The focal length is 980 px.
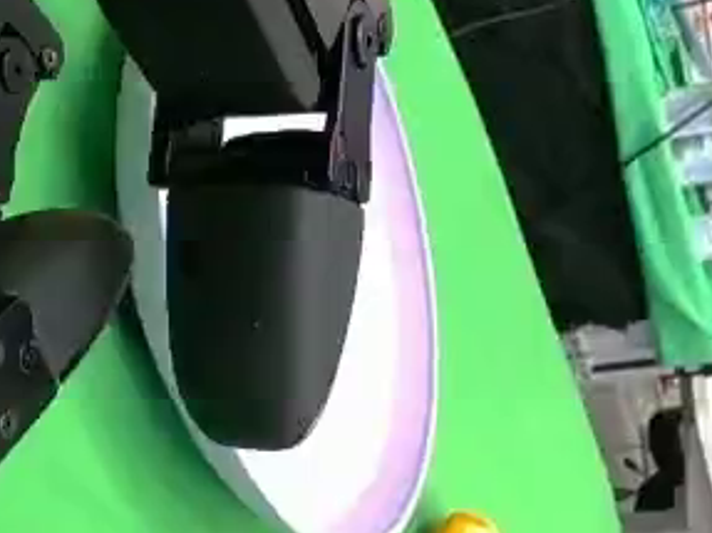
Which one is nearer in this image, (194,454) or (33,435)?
(33,435)

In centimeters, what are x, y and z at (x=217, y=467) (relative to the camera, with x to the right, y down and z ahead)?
(-3.4, 4.9, 24.1)

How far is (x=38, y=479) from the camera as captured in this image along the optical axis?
199 mm

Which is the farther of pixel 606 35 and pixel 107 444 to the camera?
pixel 606 35

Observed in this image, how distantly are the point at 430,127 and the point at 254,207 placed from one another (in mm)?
403

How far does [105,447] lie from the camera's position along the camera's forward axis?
0.22 meters

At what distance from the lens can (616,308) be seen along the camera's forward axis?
108.6 centimetres

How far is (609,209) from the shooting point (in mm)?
1021

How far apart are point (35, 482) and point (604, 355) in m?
0.98

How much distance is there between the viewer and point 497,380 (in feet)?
1.79

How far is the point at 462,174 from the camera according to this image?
22.14 inches

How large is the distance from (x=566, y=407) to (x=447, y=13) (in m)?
0.41

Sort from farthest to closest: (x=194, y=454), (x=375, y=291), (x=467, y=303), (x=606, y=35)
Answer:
(x=606, y=35)
(x=467, y=303)
(x=375, y=291)
(x=194, y=454)

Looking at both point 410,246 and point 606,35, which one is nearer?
point 410,246

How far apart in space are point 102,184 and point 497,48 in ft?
2.48

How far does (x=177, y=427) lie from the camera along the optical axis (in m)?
0.25

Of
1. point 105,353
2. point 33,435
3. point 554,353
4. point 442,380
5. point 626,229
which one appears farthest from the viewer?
point 626,229

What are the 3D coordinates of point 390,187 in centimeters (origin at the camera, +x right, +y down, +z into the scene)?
(1.3, -3.2, 39.2)

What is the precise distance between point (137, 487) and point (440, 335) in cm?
25.4

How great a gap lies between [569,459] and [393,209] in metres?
0.34

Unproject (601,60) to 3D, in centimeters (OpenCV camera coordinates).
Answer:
(22.9, -19.5, 92.9)

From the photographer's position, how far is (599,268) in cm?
106.2

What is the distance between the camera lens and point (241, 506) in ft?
0.90
